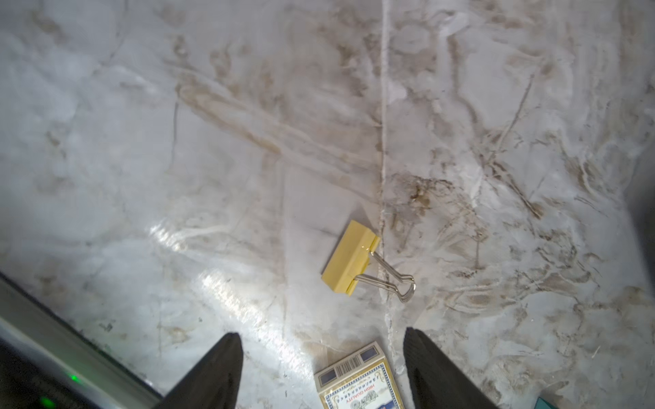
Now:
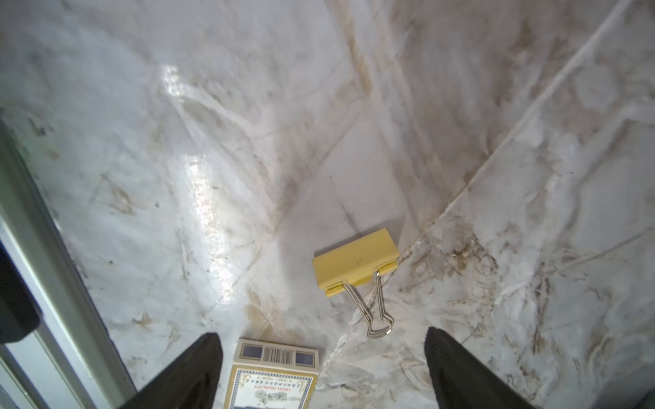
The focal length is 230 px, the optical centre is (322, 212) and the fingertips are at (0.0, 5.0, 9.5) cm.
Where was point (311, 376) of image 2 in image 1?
[381, 362]
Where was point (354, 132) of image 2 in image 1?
[288, 179]
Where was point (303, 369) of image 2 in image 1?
[371, 361]
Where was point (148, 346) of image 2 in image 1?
out of view
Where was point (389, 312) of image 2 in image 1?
[404, 272]
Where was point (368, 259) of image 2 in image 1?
[353, 248]
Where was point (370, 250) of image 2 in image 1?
[351, 241]
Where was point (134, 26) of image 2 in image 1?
[128, 225]
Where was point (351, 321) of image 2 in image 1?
[382, 300]
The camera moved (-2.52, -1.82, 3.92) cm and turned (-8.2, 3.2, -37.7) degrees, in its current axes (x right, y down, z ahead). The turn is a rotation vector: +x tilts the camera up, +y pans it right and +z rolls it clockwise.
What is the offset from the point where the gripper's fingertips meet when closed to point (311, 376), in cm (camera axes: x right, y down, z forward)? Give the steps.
Match in image 1: (381, 362)
Lens distortion: small
Without the rotation = (381, 362) rotated by (8.2, -3.2, 37.7) degrees = (279, 321)
Disparity in y = 321 - 376 = -55 px
Pixels from centre = 321 - 212 = 109 px
Depth = (focal length × move down - pixels from centre × move ahead) / disparity = (230 × (-1.82) - 109 × 3.92) / (-55) = (-418.6 - 427.28) / (-55) = -845.88 / (-55) = 15.4 cm
Right of the camera ≈ -0.7 cm
Down from the camera ≈ 10.3 cm
Offset = (right, down, depth) - fingertips = (-0.7, 10.3, 15.4) - (0.0, 5.0, 9.5) = (-0.7, 5.3, 5.9) cm
Is that point where the fingertips would close? no
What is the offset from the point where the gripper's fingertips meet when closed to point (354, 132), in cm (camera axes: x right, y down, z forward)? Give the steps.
Match in image 1: (288, 179)
Lens distortion: small
Without the rotation = (288, 179) rotated by (8.2, -3.2, 37.7) degrees = (314, 128)
Disparity in x = 314 - 354 = -40 px
Pixels from centre = 314 - 322 = -8 px
Depth = (focal length × move right - pixels from centre × move ahead) / disparity = (230 × (-2.52) - (-8) × 3.92) / (-40) = (-579.6 - (-31.36)) / (-40) = -548.24 / (-40) = 13.7 cm
Right of the camera ≈ 1.9 cm
Down from the camera ≈ -4.5 cm
Offset = (right, down, depth) - fingertips = (1.9, -4.5, 13.7) - (0.0, 5.0, 9.5) = (1.9, -9.5, 4.2) cm
Is that point where the fingertips would close? no
